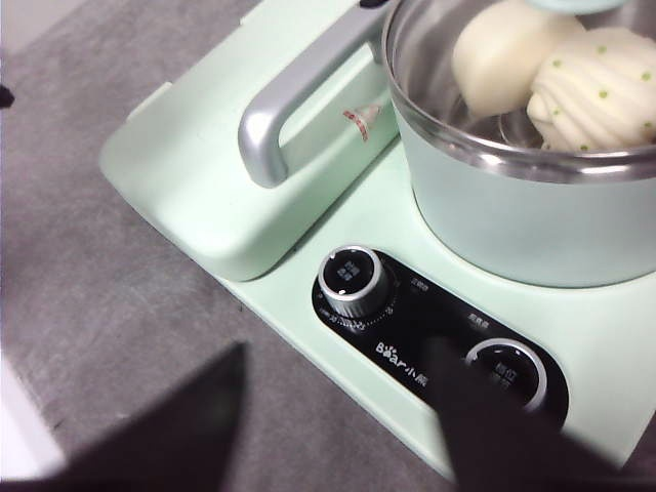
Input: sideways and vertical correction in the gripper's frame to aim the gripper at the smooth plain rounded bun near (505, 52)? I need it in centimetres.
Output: right 7.9 centimetres, then up 7.7 centimetres
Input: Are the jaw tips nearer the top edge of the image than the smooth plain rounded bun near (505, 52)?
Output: no
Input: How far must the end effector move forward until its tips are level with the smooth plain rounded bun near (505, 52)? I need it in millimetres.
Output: about 131 millimetres
